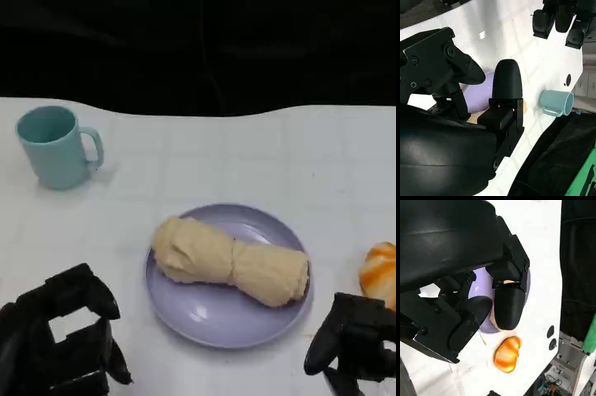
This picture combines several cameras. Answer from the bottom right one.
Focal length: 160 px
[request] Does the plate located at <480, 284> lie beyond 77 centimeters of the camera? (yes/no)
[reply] no
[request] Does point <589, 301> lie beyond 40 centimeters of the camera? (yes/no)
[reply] yes
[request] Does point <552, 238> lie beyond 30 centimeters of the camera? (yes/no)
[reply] yes
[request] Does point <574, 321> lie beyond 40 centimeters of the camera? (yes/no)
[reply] yes
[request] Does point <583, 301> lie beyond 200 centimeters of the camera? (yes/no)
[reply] no
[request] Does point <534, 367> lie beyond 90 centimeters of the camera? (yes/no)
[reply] no
